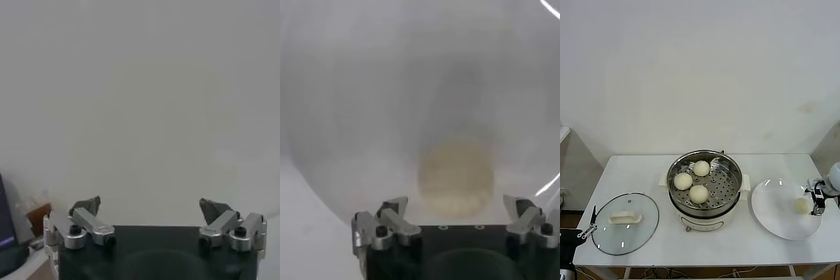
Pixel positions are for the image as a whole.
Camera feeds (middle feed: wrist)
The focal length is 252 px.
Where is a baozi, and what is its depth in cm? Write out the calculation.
Position in the image: (456, 179)
Opposite edges: (456, 141), (456, 217)
Apparent size = 217 - 141 = 76 px
Actual size ≈ 8.3 cm
Depth = focal length × actual size / apparent size = 252 × 8.3 / 76 = 27.5 cm
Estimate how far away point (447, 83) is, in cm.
25.8
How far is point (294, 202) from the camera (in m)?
0.24
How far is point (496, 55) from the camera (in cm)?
26.4
